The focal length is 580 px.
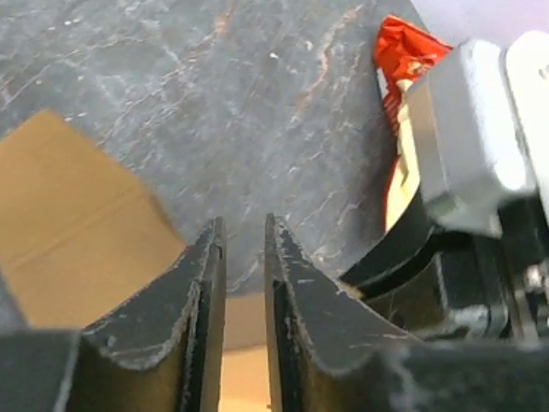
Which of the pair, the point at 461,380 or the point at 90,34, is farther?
the point at 90,34

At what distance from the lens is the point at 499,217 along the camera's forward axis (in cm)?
14.0

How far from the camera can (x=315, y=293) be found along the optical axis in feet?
0.319

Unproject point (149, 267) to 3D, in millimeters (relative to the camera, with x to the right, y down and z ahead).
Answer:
(-50, 24, 231)

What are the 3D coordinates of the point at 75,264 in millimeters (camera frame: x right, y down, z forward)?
(-82, 24, 238)

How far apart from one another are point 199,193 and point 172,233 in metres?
0.218

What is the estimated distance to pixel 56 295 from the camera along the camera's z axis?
246mm

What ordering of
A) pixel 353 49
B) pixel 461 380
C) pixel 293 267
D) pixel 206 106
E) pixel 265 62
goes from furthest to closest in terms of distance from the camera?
pixel 353 49 > pixel 265 62 > pixel 206 106 > pixel 293 267 > pixel 461 380

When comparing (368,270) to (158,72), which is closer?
(368,270)

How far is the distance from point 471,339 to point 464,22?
22.75 inches

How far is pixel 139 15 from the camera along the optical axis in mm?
449

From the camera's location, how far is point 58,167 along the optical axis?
0.209 m

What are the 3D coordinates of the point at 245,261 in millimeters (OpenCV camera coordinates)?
(-23, 42, 448)

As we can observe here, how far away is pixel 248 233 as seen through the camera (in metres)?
0.456

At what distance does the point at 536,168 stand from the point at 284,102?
1.305 ft

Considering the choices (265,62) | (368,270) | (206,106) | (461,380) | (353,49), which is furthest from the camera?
(353,49)

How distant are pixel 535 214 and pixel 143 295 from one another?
8.8 cm

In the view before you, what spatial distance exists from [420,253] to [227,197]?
0.887 ft

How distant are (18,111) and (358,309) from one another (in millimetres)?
353

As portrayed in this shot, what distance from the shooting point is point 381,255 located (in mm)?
223

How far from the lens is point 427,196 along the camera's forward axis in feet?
0.460

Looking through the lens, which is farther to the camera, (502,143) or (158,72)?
(158,72)

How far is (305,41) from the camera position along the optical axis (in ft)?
1.787
